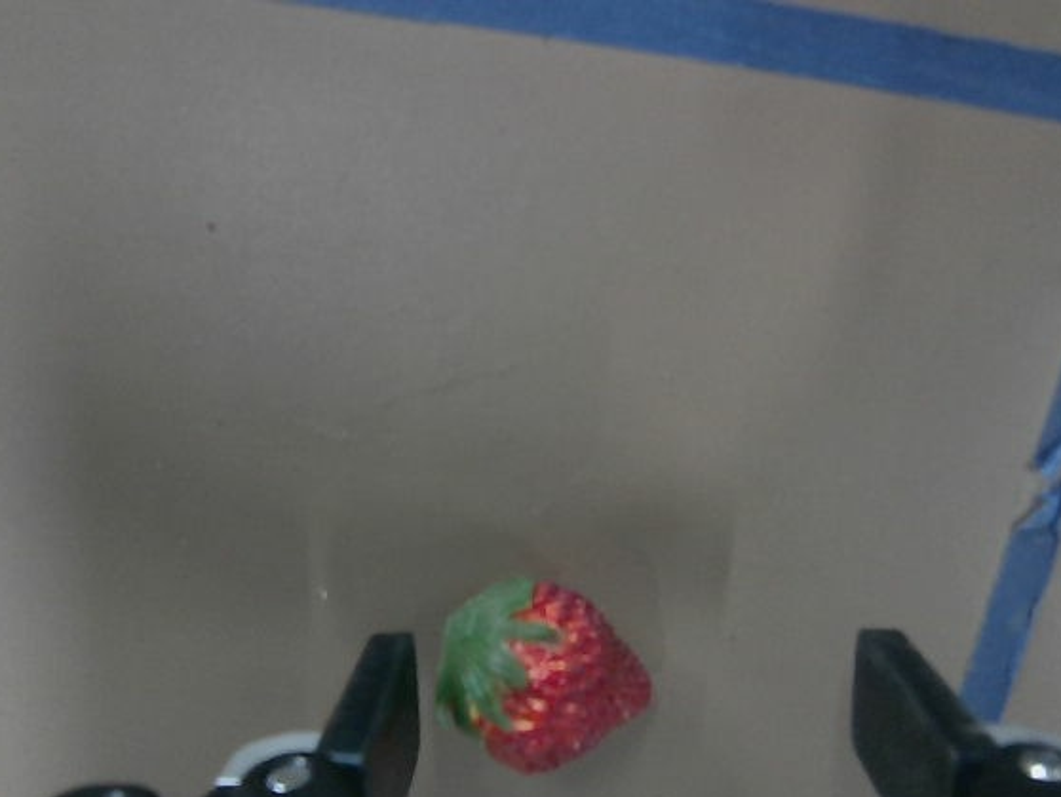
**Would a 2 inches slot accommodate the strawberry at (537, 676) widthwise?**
Yes

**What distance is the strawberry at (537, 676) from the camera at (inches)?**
~5.6 inches

